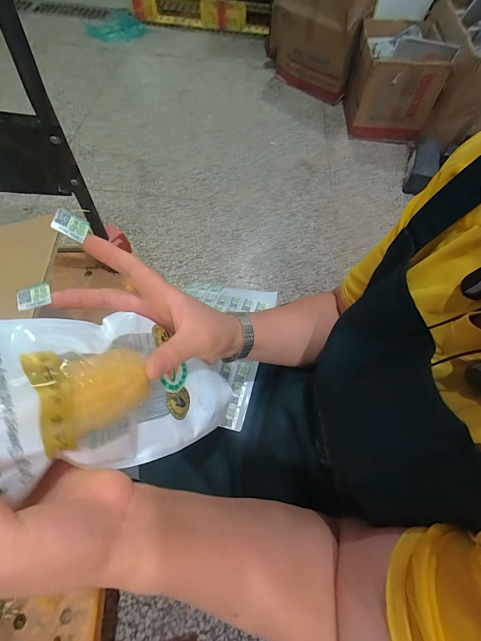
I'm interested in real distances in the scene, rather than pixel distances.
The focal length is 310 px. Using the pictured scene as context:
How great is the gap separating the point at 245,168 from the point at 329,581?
56.94 inches

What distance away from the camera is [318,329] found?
1.177 feet

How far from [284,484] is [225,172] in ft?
4.316

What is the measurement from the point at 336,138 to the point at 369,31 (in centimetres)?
42.6

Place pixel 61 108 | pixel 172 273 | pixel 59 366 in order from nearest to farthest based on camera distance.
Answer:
pixel 59 366, pixel 172 273, pixel 61 108

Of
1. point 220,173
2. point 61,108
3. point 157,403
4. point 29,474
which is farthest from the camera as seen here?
point 61,108

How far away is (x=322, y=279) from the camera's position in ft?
3.581

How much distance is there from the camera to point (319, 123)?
160.2cm

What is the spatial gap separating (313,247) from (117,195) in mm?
827

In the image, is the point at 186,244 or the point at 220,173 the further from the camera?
the point at 220,173

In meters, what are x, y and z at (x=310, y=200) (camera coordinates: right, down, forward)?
(0.294, -0.505, 1.299)

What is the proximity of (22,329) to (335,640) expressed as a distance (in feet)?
0.970

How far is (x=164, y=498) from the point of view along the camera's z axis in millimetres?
205

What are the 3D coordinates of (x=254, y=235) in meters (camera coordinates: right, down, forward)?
(0.052, -0.326, 1.182)

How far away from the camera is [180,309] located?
0.255 m

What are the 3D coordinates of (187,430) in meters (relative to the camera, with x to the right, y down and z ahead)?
(-0.044, 0.091, 0.255)

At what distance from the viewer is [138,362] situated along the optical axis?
0.224 m

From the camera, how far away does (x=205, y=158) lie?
4.570 feet

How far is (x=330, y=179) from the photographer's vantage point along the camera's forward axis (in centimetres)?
137.6

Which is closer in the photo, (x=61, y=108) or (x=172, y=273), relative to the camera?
(x=172, y=273)

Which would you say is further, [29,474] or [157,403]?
[157,403]

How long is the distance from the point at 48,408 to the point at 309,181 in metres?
1.435

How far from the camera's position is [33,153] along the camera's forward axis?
547 millimetres
